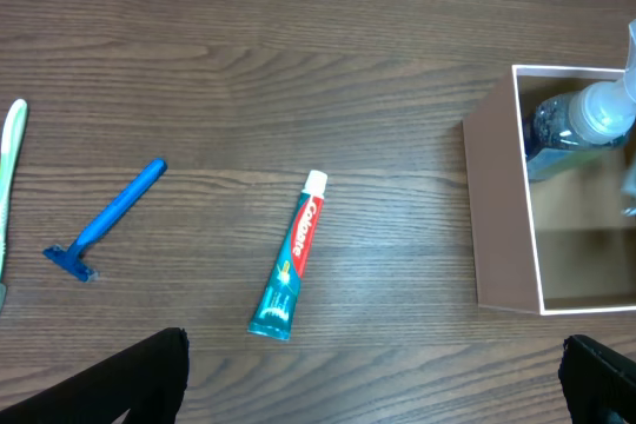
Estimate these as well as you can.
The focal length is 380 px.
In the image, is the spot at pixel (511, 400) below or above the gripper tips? In the image, the spot at pixel (511, 400) is below the gripper tips.
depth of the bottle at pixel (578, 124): Estimated at 0.273 m.
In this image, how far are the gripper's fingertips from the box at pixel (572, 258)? The gap is 0.344 m.
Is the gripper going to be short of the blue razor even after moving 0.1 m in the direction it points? yes
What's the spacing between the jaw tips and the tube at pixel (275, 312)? 0.240 m.
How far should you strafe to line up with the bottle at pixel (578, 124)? It's 0.145 m right.
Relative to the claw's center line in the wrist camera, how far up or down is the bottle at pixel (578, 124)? You need 0.010 m up.
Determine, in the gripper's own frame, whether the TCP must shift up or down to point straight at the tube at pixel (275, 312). The gripper should go down.
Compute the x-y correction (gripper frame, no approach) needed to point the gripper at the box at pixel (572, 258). You'd move 0.195 m right and 0.135 m down.
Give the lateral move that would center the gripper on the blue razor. Close to 0.245 m left.
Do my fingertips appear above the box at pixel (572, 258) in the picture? No.
